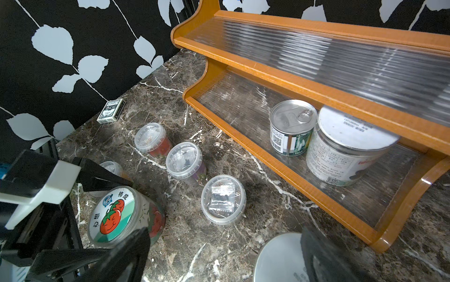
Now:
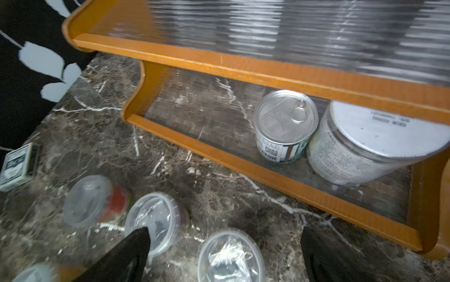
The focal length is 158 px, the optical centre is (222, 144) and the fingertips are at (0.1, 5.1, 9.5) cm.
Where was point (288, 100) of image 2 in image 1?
[300, 108]
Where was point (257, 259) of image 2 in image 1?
[241, 198]
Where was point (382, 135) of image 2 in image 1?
[345, 133]
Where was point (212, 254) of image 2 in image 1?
[215, 186]
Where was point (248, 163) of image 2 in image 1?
[259, 148]
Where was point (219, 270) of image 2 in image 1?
[215, 197]
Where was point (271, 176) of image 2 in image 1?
[273, 161]
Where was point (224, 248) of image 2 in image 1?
[223, 185]
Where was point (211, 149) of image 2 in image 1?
[236, 132]
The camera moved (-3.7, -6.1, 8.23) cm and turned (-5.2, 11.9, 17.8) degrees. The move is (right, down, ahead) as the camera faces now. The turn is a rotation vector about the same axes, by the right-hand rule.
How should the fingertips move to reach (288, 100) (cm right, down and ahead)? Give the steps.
In image 1: (300, 108)
Lens distortion: small
Corrected for the turn = (300, 108) rotated by (5.2, -11.9, -17.8) degrees = (249, 79)
Disparity in x = 249 - 288 = -39 px
Pixels from centre = 249 - 222 = 27 px
Depth = (focal length * move right - pixels from centre * move ahead) / disparity = (158 * (-3.7) - 27 * 8.23) / (-39) = (-584.6 - 222.21) / (-39) = -806.81 / (-39) = 20.7 cm
Right of the camera ~ 8.7 cm
Down from the camera ~ -5.4 cm
From the fingertips = (right, down, depth) - fingertips = (8.7, -5.4, 20.7) - (0.1, 5.1, 9.5) = (8.6, -10.5, 11.2) cm
Is that point where the fingertips would close? no
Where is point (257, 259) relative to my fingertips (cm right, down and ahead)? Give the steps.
In image 1: (241, 198)
Lens distortion: small
Corrected for the turn = (241, 198) rotated by (5.2, -11.9, -17.8) degrees = (221, 179)
Disparity in y = 179 - 259 = -80 px
Pixels from centre = 179 - 144 = 35 px
Depth = (focal length * move down - pixels from centre * move ahead) / disparity = (158 * (-6.1) - 35 * 8.23) / (-80) = (-963.8 - 288.05) / (-80) = -1251.85 / (-80) = 15.6 cm
Right of the camera ~ 3.5 cm
Down from the camera ~ 10.6 cm
From the fingertips = (right, down, depth) - fingertips = (3.5, 10.6, 15.6) - (0.1, 5.1, 9.5) = (3.4, 5.5, 6.1) cm
Is that point where the fingertips would close? no
